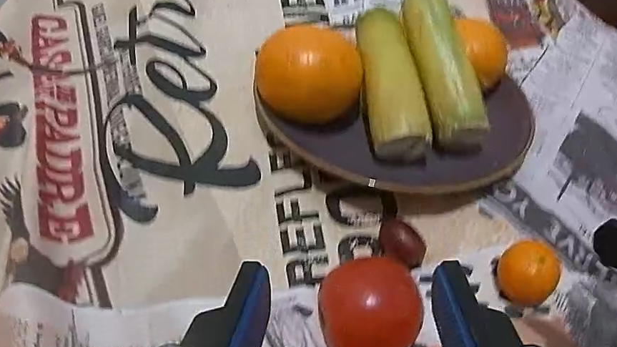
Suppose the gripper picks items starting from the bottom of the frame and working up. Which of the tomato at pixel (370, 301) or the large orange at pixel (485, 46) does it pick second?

the large orange

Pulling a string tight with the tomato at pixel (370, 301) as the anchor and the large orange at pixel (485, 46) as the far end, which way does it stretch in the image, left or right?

right

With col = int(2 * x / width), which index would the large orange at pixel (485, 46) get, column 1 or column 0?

column 1

